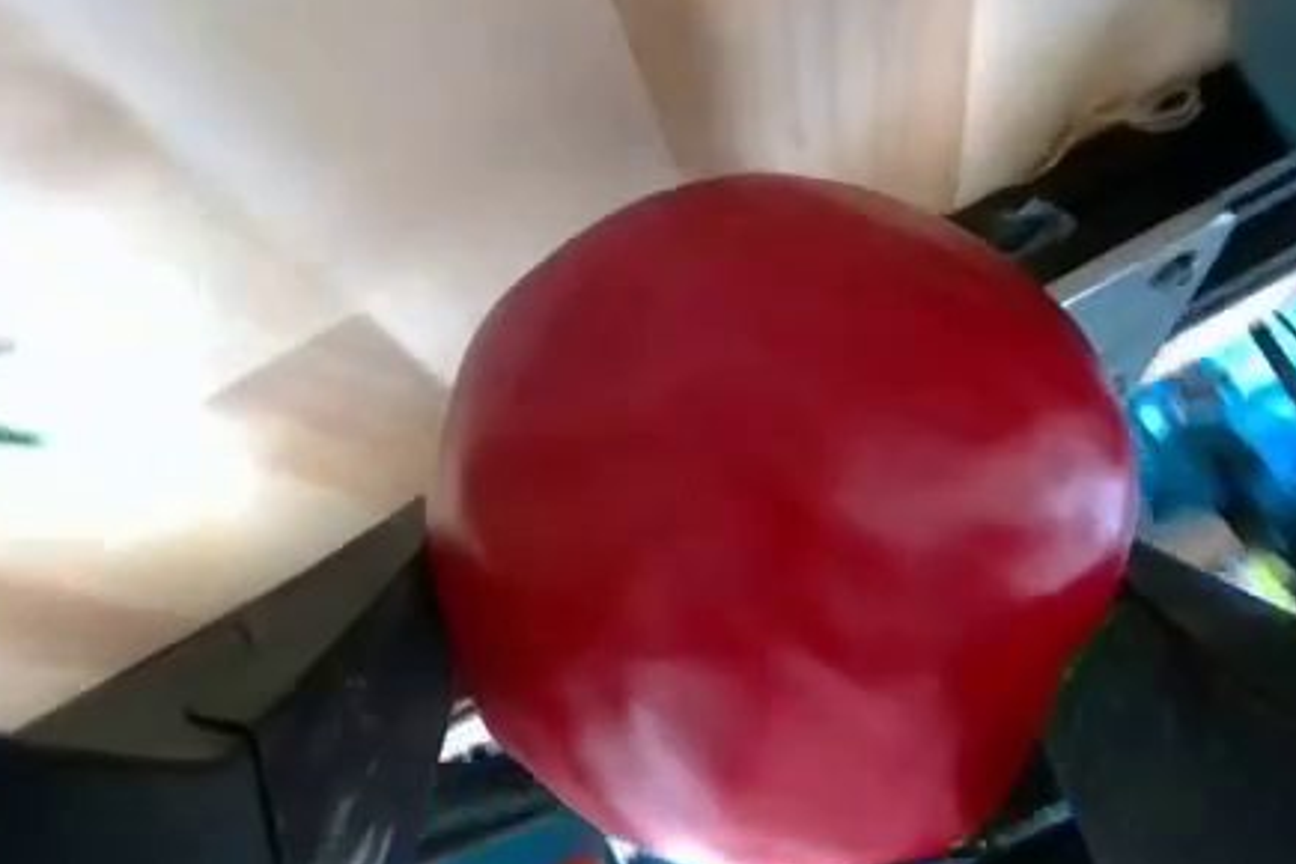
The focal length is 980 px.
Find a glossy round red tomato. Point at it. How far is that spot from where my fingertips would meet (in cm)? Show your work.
Where the fingertips would meet: pixel (735, 542), depth ≈ 10.9 cm
Glossy round red tomato: pixel (785, 525), depth ≈ 7.3 cm
Ahead = object depth - fingertip depth = 7.3 - 10.9 = -3.6 cm
Right of the fingertips ≈ 0.0 cm
Down from the fingertips ≈ -0.7 cm
Distance = √(ahead² + right² + down²) = √((-3.6)² + 0.0² + (-0.7)²) = 3.7 cm
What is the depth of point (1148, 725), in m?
0.08
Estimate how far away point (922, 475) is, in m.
0.07
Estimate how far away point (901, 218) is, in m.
0.09
